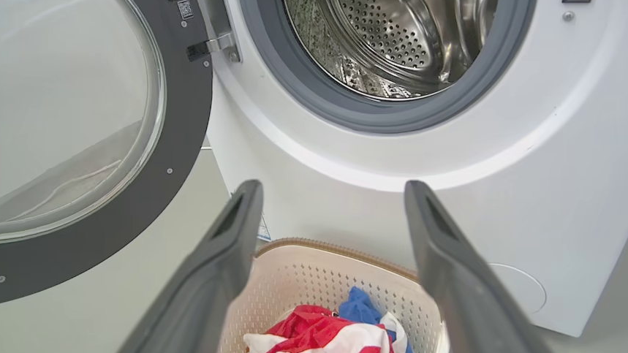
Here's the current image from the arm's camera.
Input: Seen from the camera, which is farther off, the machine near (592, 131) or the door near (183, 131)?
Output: the door
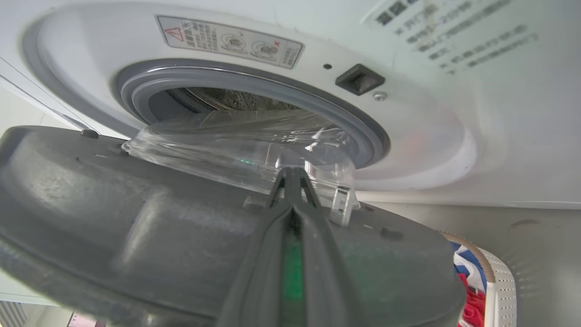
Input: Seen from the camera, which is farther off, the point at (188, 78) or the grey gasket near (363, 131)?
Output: the grey gasket near (363, 131)
